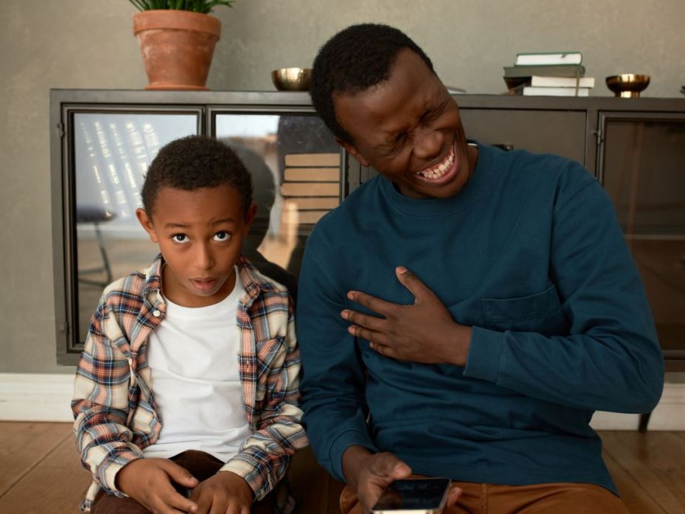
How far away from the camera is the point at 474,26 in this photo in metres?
2.29

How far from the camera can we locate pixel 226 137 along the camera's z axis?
194cm

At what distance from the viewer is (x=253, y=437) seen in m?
1.40

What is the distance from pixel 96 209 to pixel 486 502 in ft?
4.35

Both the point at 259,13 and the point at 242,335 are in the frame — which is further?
the point at 259,13

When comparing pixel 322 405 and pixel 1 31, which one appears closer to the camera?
pixel 322 405

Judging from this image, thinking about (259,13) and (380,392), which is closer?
(380,392)

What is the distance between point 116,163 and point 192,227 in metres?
0.72

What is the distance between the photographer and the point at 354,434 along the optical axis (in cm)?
122

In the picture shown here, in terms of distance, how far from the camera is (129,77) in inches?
91.2

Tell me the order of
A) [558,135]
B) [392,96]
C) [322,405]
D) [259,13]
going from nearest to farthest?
[392,96], [322,405], [558,135], [259,13]

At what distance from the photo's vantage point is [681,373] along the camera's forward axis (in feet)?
7.90

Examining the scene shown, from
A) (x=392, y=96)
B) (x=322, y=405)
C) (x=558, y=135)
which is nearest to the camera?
(x=392, y=96)

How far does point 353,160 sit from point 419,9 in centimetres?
64

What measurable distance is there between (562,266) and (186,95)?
1143 millimetres

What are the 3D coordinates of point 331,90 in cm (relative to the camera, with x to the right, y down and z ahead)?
(-2, -27, 120)

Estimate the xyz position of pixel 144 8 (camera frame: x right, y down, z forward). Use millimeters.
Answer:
(-531, -666, 2010)

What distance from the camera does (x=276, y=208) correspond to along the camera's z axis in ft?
6.46

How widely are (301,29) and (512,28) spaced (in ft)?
2.12

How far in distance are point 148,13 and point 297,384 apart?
1080 mm

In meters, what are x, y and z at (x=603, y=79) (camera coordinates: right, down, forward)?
(0.80, -0.54, 2.28)

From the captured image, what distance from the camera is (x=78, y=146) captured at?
6.44 ft

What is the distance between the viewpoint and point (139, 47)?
213 cm
